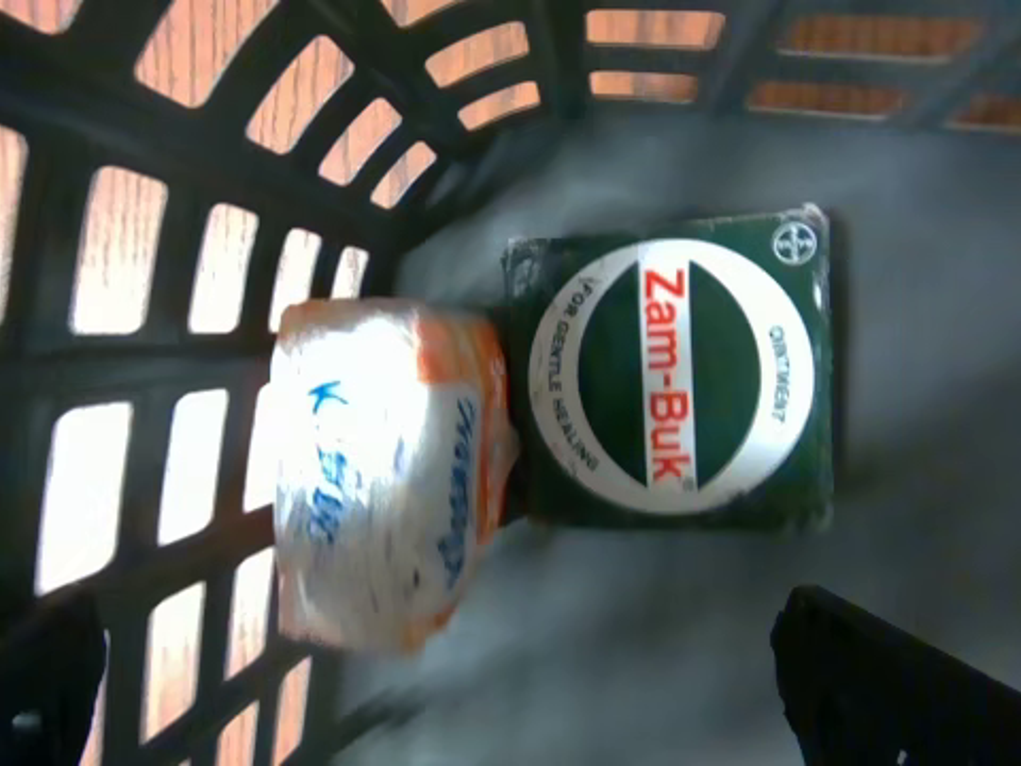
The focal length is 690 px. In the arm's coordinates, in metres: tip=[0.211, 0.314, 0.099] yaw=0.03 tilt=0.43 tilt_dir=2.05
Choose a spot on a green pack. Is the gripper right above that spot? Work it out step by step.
Green pack: at (668, 320)
Spot straight below the gripper: (433, 610)
Offset right in the image: about 0.040 m
Offset up in the image: about 0.045 m
Image right, in the arm's axes = (cos(yaw), sin(yaw)) = (cos(0.03), sin(0.03)) = (1.000, 0.030)
Image up, in the arm's axes = (-sin(yaw), cos(yaw)) = (-0.030, 1.000)
Move = offset right * image right + offset up * image up = 0.040 * (1.000, 0.030) + 0.045 * (-0.030, 1.000) = (0.039, 0.046) m
Goal = tip + move = (0.211, 0.314) + (0.039, 0.046) = (0.250, 0.360) m
Distance to move = sqrt(0.039^2 + 0.046^2) = 0.060 m
Lined up (within 0.02 m)? 0.060 >= 0.02, so no
